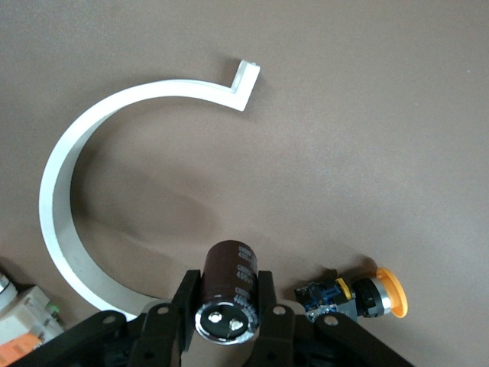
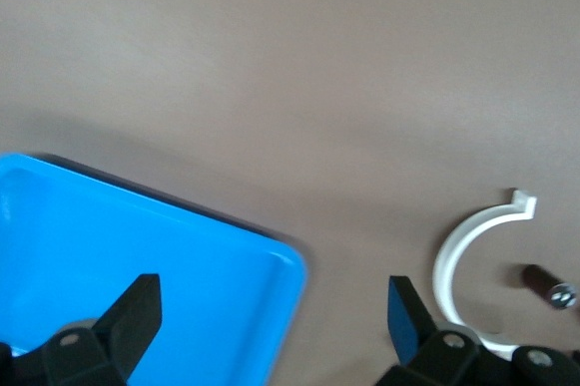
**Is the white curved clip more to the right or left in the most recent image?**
Right

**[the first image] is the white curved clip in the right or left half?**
Left

